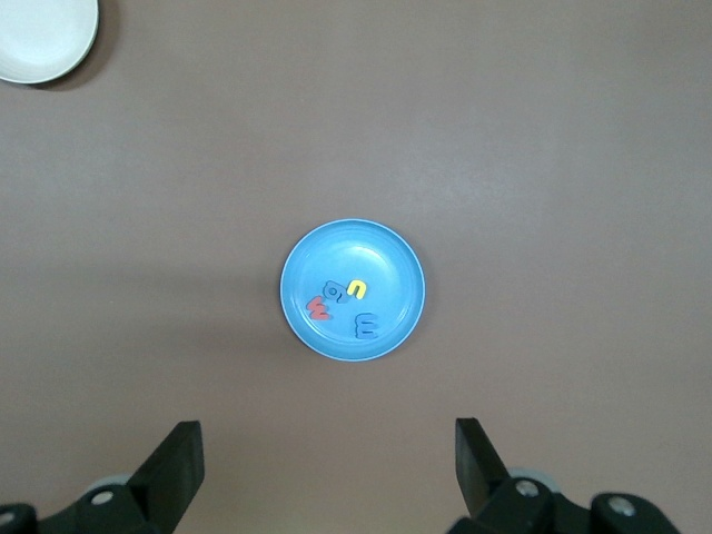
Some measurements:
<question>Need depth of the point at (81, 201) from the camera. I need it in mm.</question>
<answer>about 604 mm</answer>
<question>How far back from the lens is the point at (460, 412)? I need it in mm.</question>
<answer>about 630 mm</answer>
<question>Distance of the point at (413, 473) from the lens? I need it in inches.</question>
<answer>about 25.3 in</answer>
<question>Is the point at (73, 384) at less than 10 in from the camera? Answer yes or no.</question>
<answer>no</answer>
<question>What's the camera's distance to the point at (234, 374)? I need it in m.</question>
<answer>about 0.629 m</answer>
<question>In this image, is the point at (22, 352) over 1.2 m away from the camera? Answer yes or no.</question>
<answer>no</answer>
